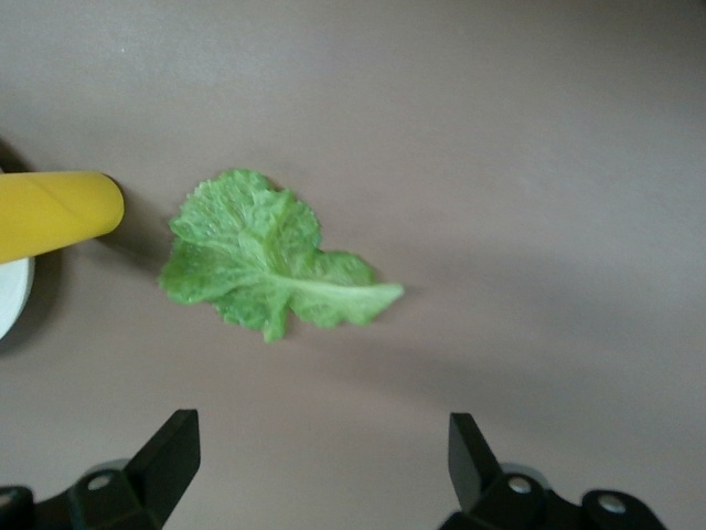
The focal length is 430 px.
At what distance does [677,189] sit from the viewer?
30.7cm

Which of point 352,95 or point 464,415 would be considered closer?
point 464,415

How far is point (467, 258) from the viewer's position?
322mm

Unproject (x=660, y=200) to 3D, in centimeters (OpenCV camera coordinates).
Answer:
(22.2, -4.9, 30.9)

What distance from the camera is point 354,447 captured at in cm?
36.3

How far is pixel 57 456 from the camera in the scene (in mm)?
371

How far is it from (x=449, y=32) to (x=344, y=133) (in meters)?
0.10

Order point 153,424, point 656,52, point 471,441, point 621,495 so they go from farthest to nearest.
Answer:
point 153,424 → point 656,52 → point 471,441 → point 621,495

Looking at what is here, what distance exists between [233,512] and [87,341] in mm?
197

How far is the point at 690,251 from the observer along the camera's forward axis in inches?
12.50

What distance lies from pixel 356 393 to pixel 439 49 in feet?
0.87

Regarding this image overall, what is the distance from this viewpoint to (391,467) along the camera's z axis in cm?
36.7

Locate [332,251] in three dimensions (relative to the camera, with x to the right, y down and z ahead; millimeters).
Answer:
(-17, -12, 321)

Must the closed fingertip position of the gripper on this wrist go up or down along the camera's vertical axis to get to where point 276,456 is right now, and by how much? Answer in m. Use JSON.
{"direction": "down", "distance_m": 0.104}

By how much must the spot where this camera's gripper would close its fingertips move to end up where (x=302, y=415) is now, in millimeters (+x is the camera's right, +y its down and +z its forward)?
(-34, 65, 193)

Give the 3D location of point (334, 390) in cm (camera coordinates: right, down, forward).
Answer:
(-1.7, 10.1, 35.0)

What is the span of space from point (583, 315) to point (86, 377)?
1.329ft

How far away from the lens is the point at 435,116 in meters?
0.30

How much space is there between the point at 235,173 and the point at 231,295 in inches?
3.55

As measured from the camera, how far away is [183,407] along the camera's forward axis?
35.7cm

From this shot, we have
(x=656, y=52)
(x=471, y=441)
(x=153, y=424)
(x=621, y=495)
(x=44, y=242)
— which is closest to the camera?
(x=621, y=495)

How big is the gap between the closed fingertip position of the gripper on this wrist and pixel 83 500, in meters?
0.08

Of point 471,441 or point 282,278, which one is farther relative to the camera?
point 282,278

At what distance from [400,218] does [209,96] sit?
160mm

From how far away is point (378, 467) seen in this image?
1.204ft

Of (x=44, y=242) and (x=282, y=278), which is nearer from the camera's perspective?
(x=44, y=242)

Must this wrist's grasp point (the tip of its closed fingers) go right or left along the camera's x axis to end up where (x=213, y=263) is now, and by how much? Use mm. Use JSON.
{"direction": "left", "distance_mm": 92}
